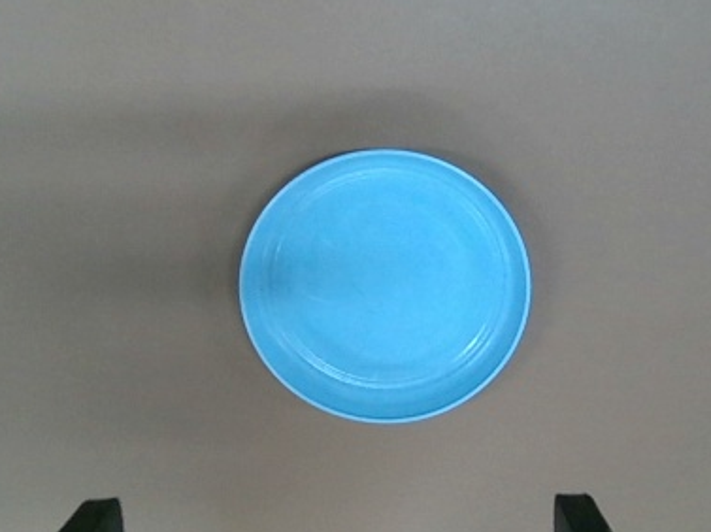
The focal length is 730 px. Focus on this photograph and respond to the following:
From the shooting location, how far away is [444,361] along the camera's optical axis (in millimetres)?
529

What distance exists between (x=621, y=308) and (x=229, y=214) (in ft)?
0.938

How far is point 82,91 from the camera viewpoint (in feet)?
1.602

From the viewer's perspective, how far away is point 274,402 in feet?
1.817

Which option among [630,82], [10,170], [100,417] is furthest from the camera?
[100,417]

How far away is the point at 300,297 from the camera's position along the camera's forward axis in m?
0.521

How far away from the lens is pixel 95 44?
47.8cm

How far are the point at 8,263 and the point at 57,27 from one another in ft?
0.561

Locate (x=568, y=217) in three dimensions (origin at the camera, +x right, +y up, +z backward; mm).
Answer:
(147, 33, -497)

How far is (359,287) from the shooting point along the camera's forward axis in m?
0.518

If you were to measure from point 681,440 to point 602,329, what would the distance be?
11.4cm

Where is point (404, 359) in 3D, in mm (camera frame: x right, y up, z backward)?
(36, -68, -533)

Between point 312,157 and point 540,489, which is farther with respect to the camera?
point 540,489

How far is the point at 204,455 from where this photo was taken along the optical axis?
57.1 cm

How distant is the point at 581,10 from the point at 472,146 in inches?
4.34

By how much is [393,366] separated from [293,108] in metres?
0.197

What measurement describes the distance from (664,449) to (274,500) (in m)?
0.304

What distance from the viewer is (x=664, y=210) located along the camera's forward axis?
1.614 ft

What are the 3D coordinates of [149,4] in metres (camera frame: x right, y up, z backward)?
(-0.132, 0.168, -0.469)

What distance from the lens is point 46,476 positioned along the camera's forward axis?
22.99 inches

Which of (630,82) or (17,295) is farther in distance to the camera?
(17,295)

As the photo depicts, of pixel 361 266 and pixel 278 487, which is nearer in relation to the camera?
pixel 361 266

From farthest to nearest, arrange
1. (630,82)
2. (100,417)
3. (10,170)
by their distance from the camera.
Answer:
(100,417) > (10,170) > (630,82)
